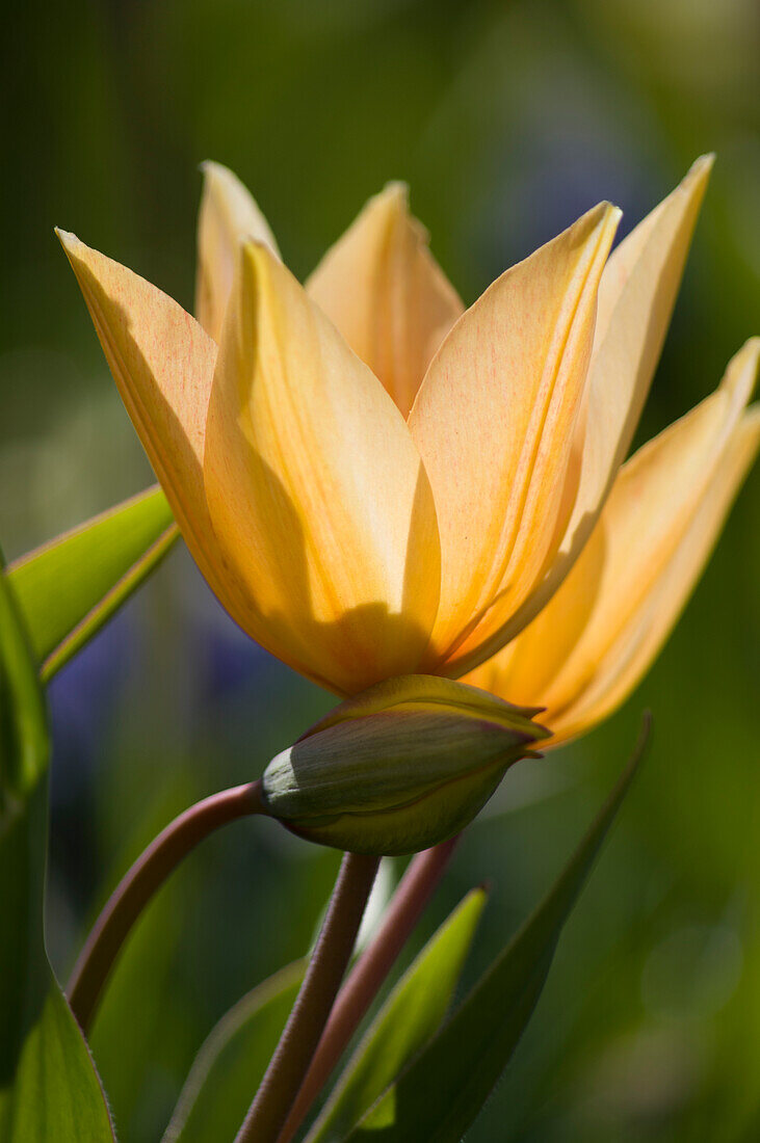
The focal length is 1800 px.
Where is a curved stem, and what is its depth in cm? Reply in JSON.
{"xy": [147, 887], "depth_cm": 16.1}
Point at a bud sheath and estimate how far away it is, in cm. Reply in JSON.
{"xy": [399, 765], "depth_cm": 14.9}
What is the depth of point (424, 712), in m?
0.15
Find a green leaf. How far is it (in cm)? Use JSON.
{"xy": [89, 574], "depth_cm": 16.9}
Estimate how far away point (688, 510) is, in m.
0.18
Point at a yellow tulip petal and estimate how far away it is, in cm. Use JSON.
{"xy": [623, 365], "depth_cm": 16.3}
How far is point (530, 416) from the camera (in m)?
0.16
